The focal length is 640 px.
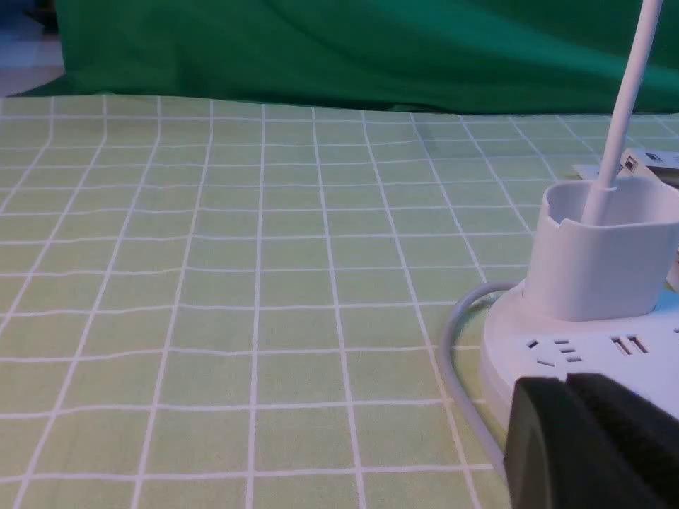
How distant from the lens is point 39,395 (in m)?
0.330

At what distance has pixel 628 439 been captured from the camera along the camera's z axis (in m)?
0.096

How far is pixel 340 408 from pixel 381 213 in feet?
0.677

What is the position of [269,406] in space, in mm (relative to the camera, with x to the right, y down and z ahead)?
(-36, 78, 325)

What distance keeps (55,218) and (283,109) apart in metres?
0.277

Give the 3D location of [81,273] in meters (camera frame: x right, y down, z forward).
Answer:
(-0.172, 0.013, 0.423)

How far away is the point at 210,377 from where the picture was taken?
0.342 m

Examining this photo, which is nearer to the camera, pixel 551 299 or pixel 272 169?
pixel 551 299

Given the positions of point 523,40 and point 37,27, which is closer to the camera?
point 523,40

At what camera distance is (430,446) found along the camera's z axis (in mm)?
304

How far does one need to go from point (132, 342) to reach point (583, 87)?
0.518m

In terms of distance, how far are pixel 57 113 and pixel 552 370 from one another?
0.561 m

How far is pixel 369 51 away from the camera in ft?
2.156

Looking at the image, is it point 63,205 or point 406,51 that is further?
point 406,51

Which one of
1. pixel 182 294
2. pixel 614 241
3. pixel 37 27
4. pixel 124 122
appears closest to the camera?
pixel 614 241

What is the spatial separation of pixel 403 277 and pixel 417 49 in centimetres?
32.0

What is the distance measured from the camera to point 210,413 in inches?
12.63

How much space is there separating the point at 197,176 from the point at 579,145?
351 millimetres

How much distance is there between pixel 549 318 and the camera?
0.334 m

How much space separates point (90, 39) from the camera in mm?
682

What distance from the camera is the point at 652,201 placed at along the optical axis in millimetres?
338

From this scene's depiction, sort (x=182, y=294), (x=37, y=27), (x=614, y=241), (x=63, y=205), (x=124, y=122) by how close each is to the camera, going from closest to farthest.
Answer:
(x=614, y=241)
(x=182, y=294)
(x=63, y=205)
(x=124, y=122)
(x=37, y=27)

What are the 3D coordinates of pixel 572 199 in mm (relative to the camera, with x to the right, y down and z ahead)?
(119, -28, 333)
